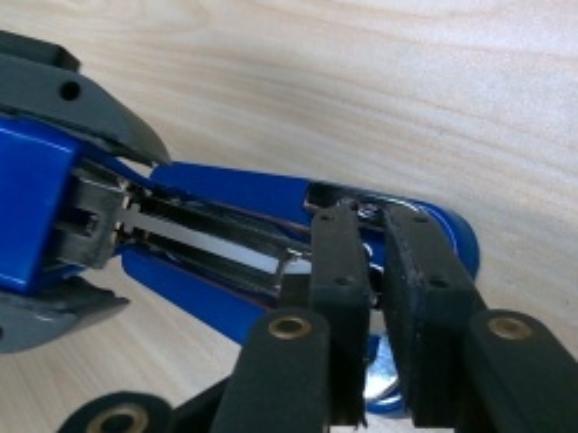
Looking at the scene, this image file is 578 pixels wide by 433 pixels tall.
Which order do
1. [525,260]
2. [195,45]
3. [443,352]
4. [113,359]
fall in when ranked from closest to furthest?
[443,352]
[525,260]
[113,359]
[195,45]

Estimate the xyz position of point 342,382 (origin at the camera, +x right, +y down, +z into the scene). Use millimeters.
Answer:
(7, 22, 66)

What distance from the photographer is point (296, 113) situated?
0.185 m

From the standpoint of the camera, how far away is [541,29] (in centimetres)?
13.6

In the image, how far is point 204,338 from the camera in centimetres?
18.2

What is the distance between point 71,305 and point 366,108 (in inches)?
4.53

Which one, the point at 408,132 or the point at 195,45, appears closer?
the point at 408,132

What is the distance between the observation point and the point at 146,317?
0.669ft

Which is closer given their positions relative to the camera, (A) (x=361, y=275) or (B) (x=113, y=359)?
(A) (x=361, y=275)

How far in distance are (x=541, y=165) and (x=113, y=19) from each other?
0.245 metres

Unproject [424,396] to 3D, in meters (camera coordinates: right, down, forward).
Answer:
(0.018, 0.024, 0.066)

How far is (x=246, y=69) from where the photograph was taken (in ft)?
0.680

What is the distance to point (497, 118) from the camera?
0.452 ft

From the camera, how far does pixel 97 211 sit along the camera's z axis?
84 millimetres

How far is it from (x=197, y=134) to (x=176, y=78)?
0.123 feet

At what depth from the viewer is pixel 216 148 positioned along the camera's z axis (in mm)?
205

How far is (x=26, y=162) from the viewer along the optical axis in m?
0.077

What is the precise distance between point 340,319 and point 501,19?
0.122 m

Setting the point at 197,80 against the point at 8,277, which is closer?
the point at 8,277

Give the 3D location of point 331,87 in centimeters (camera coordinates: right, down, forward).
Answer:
(1.5, -4.5, 17.8)

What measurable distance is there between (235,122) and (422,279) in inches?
5.97

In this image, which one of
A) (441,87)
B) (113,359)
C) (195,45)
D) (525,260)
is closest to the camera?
(525,260)

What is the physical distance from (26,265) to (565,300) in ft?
0.366
